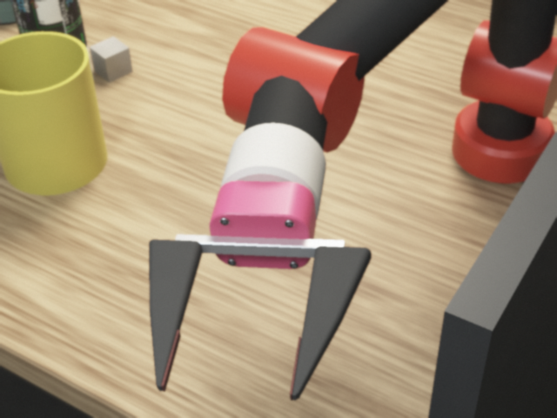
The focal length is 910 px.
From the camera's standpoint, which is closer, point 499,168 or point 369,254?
point 369,254

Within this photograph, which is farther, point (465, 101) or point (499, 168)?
point (465, 101)

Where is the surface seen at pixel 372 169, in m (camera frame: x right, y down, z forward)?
(0.082, -0.034, 0.786)

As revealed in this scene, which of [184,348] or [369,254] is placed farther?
[184,348]

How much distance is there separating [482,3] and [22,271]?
0.58 meters

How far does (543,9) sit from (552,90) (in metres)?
0.08

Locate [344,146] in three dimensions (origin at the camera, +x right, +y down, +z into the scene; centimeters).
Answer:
(5.9, -5.6, 81.0)

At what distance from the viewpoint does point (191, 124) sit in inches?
33.01

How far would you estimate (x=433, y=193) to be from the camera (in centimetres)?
76.1

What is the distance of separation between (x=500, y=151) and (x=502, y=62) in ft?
0.26

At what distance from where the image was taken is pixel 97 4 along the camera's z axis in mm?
1005

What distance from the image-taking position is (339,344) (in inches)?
25.38

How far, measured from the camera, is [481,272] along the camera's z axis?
0.37m

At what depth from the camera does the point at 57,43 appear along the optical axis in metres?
0.77

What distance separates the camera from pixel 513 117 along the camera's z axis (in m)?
0.74

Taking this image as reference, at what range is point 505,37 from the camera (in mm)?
689

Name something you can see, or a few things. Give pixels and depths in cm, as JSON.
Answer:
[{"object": "mug", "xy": [51, 119], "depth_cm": 72.1}]

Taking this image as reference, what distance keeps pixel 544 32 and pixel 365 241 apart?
0.21m
